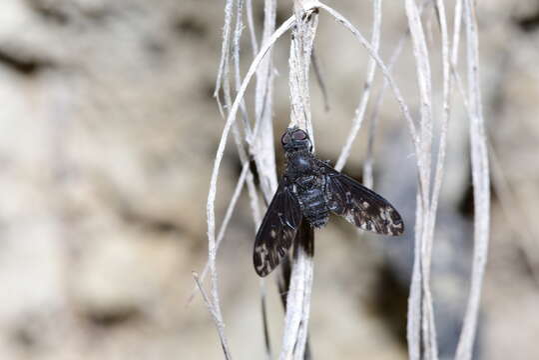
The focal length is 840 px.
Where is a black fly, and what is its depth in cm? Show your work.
Position in the image: (314, 203)
Opposite edges: (265, 217), (372, 191)
Size in the image = √((372 − 265)² + (217 − 191)²) = 110 px
True size ≈ 1.4 cm
Distance from the camera = focal length × true size / size in the image = 840 × 1.4 / 110 = 10.7 cm
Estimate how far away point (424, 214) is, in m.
0.095
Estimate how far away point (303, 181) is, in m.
0.109
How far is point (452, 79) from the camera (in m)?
0.097
